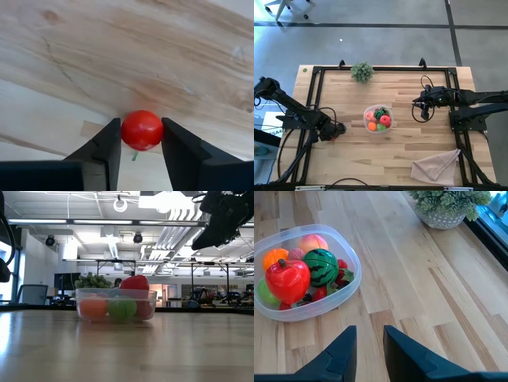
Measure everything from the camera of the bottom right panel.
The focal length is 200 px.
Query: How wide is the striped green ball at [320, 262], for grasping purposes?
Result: 44 mm.
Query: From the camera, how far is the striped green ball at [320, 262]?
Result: 283 mm.
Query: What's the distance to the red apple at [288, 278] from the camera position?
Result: 249 mm.
